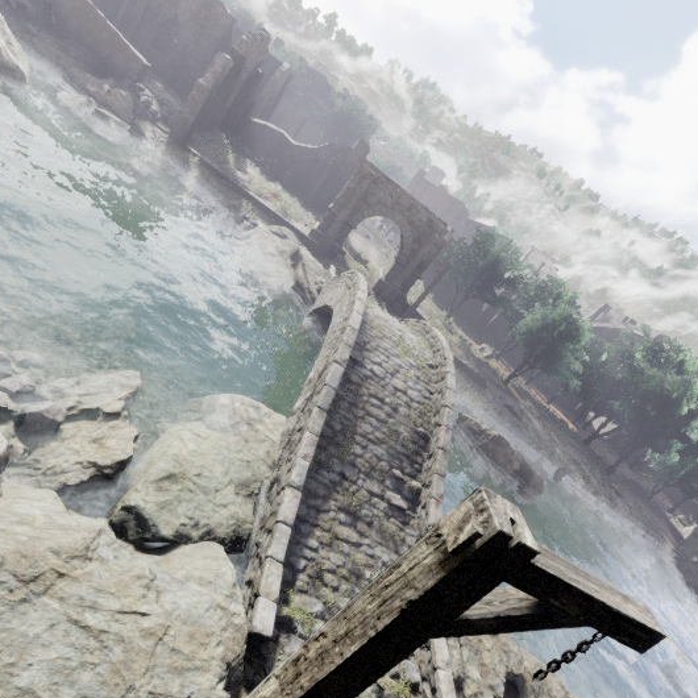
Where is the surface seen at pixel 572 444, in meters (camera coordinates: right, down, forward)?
(19.55, 8.22, 37.56)

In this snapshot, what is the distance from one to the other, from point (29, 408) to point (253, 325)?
36.9ft

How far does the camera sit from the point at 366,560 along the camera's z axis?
9.47 m

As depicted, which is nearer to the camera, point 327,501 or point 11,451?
point 11,451

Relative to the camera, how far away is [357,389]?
11.9 metres

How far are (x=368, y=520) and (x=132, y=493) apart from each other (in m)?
5.31

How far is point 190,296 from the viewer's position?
1680 cm

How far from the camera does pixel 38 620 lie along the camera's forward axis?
16.4 feet

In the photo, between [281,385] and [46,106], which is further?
[46,106]

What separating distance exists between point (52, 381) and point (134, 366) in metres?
2.75

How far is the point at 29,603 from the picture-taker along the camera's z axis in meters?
5.08

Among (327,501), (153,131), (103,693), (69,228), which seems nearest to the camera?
(103,693)

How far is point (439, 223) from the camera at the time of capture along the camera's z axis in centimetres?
2714

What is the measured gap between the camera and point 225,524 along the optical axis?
812 cm

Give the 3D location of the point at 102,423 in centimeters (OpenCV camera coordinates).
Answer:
(-474, 140, 817)

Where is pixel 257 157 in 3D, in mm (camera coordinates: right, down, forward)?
(-7907, -16621, 35388)

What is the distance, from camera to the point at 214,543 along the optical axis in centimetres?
765

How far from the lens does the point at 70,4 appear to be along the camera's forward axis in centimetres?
2286

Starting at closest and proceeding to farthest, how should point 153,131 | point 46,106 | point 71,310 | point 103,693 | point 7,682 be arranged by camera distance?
1. point 7,682
2. point 103,693
3. point 71,310
4. point 46,106
5. point 153,131

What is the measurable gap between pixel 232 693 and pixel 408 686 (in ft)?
11.7

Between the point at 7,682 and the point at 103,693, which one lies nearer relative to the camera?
the point at 7,682

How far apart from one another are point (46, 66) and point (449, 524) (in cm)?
2942

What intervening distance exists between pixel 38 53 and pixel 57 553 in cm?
2703
